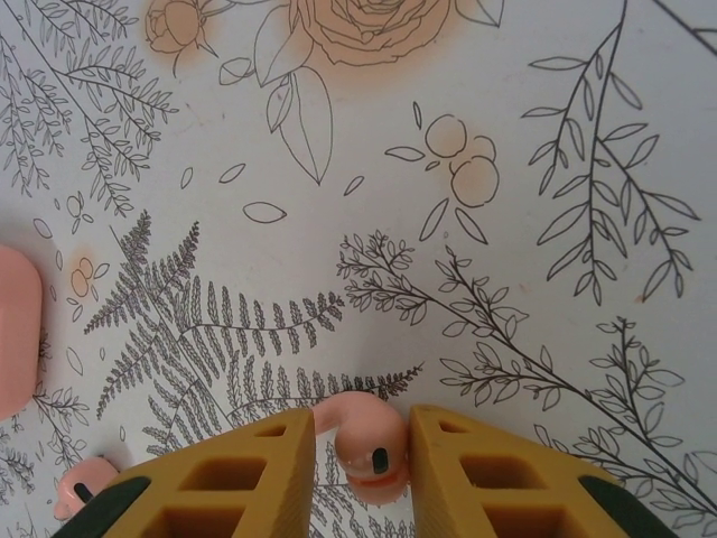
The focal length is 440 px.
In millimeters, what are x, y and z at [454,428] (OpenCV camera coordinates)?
(17, 30, 81)

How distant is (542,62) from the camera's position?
7.7 centimetres

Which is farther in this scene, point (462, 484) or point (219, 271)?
point (219, 271)

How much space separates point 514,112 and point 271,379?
0.266 feet

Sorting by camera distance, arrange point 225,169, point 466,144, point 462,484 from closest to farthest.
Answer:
point 462,484 → point 466,144 → point 225,169

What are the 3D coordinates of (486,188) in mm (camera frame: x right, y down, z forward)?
(24, -15, 83)

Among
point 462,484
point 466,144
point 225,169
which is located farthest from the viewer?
point 225,169

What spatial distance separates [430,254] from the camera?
0.293ft

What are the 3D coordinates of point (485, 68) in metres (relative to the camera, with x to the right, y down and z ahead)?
(0.023, -0.037, 0.081)

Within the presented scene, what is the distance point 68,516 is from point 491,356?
146 millimetres

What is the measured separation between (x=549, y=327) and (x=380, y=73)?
0.197 ft

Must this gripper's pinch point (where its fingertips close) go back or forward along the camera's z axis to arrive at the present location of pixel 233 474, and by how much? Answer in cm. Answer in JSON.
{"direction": "back", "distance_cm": 2.0}

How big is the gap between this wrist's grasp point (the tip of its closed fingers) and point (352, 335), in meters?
0.020

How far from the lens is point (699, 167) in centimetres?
6.9

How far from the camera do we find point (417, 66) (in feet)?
0.285

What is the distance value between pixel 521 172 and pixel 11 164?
6.50 inches

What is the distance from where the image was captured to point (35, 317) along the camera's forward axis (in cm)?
14.3

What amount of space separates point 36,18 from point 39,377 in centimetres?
11.8

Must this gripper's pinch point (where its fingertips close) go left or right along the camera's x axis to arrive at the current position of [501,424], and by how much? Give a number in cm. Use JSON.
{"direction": "right", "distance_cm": 2.7}

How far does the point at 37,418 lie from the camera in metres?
0.158

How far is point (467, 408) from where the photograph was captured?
89 mm

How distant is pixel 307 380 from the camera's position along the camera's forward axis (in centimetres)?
10.5

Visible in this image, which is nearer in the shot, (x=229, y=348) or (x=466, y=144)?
(x=466, y=144)

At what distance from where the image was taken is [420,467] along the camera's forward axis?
0.259ft

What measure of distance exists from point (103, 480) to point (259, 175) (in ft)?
0.348

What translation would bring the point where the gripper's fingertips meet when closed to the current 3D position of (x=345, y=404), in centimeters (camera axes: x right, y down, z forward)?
(-0.4, -0.5, 0.2)

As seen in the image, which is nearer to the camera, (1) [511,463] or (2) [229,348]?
(1) [511,463]
